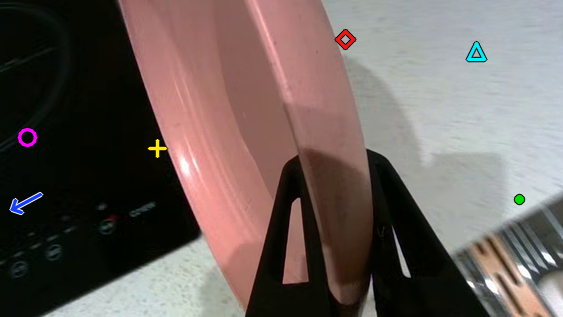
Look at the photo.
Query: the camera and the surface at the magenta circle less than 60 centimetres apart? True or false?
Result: true
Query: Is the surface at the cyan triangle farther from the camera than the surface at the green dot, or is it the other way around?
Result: the surface at the cyan triangle
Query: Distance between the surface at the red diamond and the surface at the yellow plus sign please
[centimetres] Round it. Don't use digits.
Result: twenty-one centimetres
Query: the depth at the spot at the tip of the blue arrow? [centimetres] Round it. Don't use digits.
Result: thirty-five centimetres
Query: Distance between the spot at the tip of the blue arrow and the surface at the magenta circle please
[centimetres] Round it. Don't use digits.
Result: seven centimetres
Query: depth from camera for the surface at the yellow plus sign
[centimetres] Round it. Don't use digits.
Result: thirty-five centimetres
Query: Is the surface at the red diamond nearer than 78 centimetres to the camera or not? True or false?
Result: true
